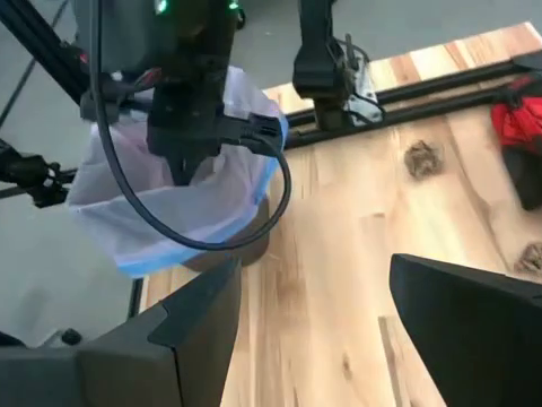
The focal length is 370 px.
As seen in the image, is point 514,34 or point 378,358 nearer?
point 378,358

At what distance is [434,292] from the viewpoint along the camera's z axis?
0.08m

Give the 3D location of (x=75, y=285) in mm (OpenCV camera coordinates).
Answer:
(-888, 372, 1669)

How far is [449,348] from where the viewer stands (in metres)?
0.08

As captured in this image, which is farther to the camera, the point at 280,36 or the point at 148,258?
the point at 280,36

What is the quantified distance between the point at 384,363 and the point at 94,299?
1.48 metres

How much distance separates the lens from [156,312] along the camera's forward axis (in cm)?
7.1

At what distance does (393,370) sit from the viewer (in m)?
0.44

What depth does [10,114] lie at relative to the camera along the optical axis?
2679 mm

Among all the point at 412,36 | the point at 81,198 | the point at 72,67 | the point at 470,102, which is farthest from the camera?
the point at 412,36

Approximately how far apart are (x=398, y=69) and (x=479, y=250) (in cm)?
40.8

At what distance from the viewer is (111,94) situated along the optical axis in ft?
1.04

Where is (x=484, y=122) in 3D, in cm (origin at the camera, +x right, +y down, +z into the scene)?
(35.9, -13.5, 60.1)

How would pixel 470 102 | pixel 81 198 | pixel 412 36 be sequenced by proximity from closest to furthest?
pixel 81 198 → pixel 470 102 → pixel 412 36

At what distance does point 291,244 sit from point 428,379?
0.853 ft

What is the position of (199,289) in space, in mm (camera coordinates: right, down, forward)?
(-16, 19, 83)

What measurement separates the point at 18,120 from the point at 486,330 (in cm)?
318.2

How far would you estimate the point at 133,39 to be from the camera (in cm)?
22.6

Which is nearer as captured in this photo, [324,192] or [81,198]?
[81,198]

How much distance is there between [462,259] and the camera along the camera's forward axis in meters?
0.49

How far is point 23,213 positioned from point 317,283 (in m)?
2.10

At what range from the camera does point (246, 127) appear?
1.102 ft

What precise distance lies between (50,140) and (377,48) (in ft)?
6.81
